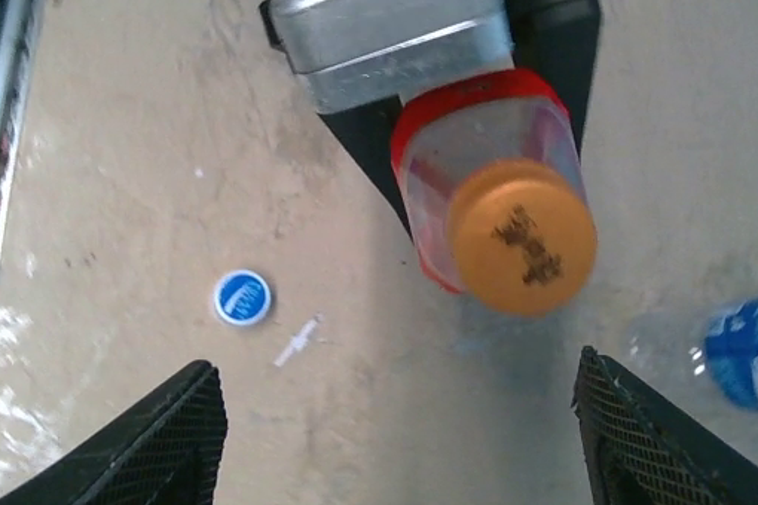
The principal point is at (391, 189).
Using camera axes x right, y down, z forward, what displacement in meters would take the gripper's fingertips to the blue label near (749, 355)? (0.192, 0.057, 0.216)
